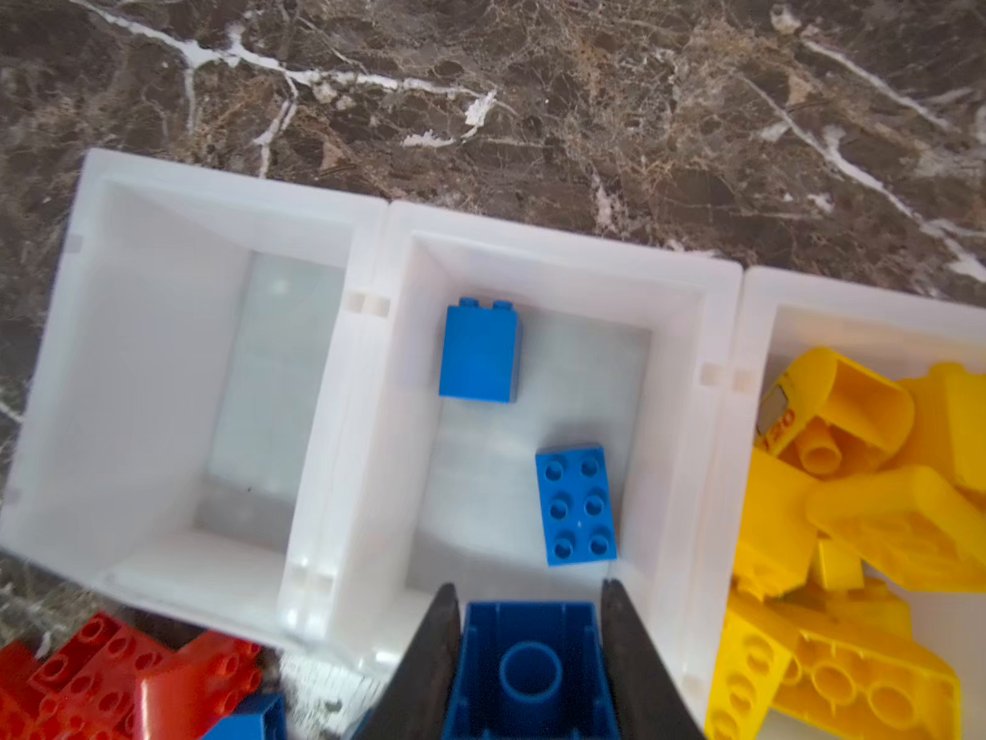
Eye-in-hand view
Operator: What gripper opening do I need for the blue brick located at (572, 468)?
Robot: Something like 1.2 in.
Operator: How much is the width of the blue lego located at (481, 345)?
Robot: It's about 1.3 in across.
Operator: how far is the blue lego located at (481, 345) from the blue brick located at (572, 468) in real life
Robot: About 2.6 in.
